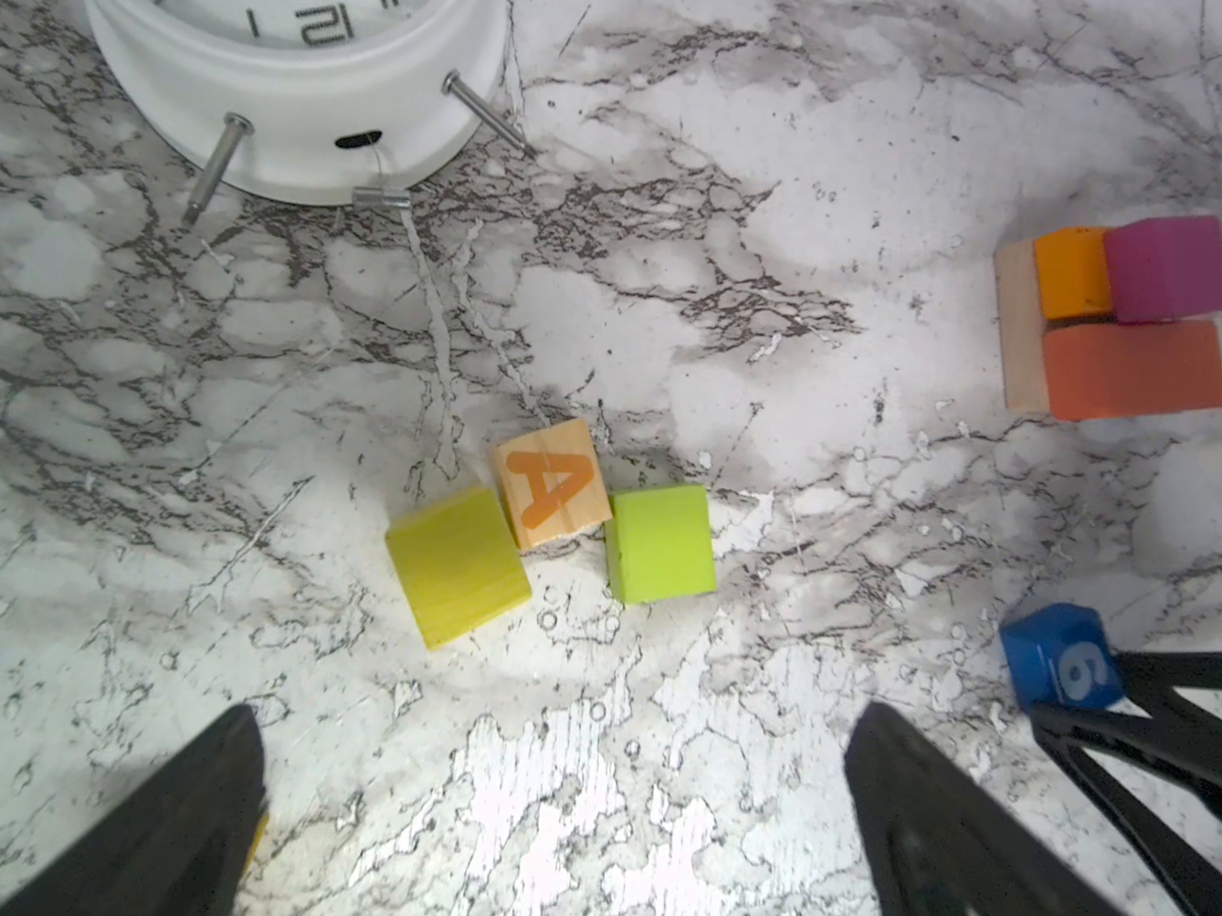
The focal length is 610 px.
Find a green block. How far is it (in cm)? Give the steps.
Position in the image: (659, 541)
Endpoints: (608, 550), (712, 537)
Size in the image = sqrt((712 - 608)^2 + (550 - 537)^2) = 105 px
Physical size: about 3.2 cm
Depth = focal length * physical size / size in the image = 610 * 3.2 / 105 = 18.6 cm
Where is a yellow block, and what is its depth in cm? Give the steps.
Position in the image: (456, 566)
Endpoints: (434, 503), (484, 624)
Size in the image = sqrt((484 - 434)^2 + (624 - 503)^2) = 131 px
Physical size: about 3.2 cm
Depth = focal length * physical size / size in the image = 610 * 3.2 / 131 = 14.9 cm
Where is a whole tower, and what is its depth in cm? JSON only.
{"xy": [1116, 315], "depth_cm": 21.3}
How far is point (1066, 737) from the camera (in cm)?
20.1
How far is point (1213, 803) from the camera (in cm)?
15.2
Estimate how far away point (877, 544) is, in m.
0.217
